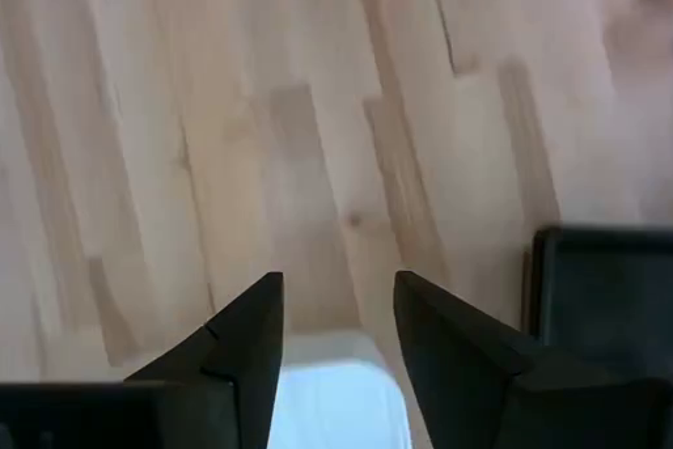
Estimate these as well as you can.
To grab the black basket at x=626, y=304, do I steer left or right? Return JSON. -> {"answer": "right"}
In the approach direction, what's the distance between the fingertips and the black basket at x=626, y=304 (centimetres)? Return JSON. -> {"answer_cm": 12.3}
